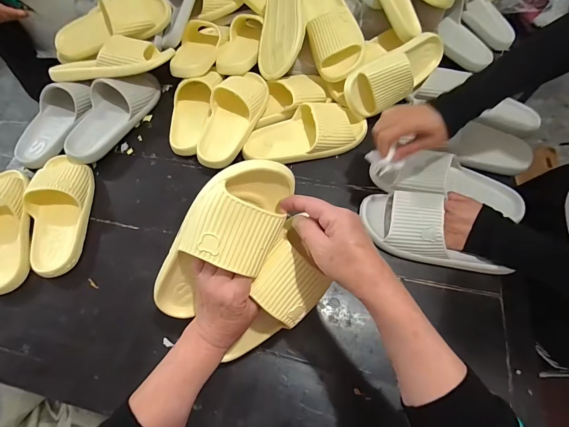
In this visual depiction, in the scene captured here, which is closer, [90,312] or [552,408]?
[90,312]

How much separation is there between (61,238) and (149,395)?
13.65 inches

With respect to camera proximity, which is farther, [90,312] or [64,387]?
[90,312]

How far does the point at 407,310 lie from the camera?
0.941 ft

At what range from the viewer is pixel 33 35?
82.8cm

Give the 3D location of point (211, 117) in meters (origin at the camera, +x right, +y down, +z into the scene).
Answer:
(-0.151, -0.196, 0.623)

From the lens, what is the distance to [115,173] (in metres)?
0.61

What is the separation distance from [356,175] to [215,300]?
1.291 ft

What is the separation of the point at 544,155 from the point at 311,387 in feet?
3.79

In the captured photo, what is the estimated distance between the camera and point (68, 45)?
68.7 cm

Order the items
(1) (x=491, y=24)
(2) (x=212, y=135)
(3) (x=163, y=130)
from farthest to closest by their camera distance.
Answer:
(1) (x=491, y=24)
(3) (x=163, y=130)
(2) (x=212, y=135)

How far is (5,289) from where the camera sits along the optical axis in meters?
0.49

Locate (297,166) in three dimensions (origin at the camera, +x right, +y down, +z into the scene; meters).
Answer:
(0.026, -0.096, 0.637)

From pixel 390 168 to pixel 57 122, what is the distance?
0.68 m

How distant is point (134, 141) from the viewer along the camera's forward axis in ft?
2.12

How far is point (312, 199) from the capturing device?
13.09 inches

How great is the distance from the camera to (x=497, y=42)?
0.74 meters

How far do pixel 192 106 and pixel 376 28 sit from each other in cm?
45.5

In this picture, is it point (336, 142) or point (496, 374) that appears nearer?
point (496, 374)

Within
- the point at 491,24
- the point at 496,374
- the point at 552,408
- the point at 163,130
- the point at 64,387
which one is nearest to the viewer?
the point at 64,387

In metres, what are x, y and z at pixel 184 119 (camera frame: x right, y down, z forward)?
(-0.217, -0.202, 0.651)

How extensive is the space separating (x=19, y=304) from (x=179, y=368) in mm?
358

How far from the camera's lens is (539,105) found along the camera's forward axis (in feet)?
6.12
